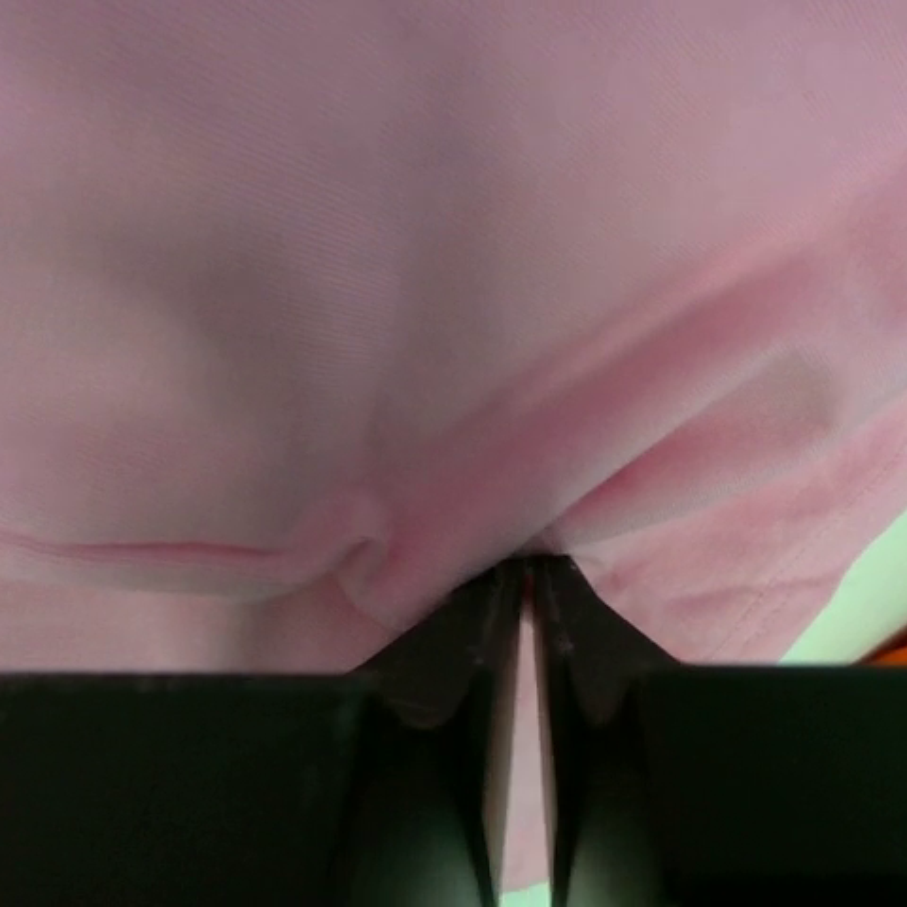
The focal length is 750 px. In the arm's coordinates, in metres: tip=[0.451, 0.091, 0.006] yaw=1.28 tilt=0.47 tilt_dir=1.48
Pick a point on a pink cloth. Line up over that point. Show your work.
Pink cloth: at (333, 303)
Spot straight below the gripper: (522, 554)
Offset right in the picture: about -0.024 m
Offset up in the picture: about 0.060 m
Picture right, in the arm's axes = (cos(yaw), sin(yaw)) = (cos(1.28), sin(1.28)) = (0.287, 0.958)
Picture up, in the arm's axes = (-sin(yaw), cos(yaw)) = (-0.958, 0.287)
Move = offset right * picture right + offset up * picture up = -0.024 * (0.287, 0.958) + 0.060 * (-0.958, 0.287) = (-0.064, -0.006) m
Goal = tip + move = (0.451, 0.091) + (-0.064, -0.006) = (0.387, 0.085) m
Distance to move = sqrt((-0.064)^2 + (-0.006)^2) = 0.064 m
Lined up before moving (within 0.02 m)? 0.064 >= 0.02, so no
